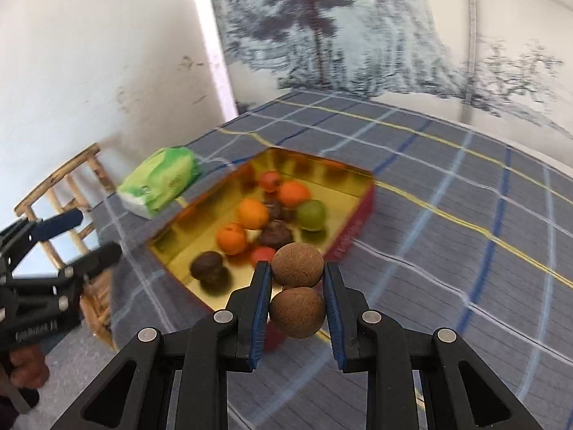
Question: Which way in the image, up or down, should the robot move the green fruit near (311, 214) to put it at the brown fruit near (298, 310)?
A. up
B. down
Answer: B

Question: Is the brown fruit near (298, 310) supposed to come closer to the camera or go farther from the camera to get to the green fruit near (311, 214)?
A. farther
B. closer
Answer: A

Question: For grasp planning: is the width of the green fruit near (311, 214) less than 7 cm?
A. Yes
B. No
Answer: A

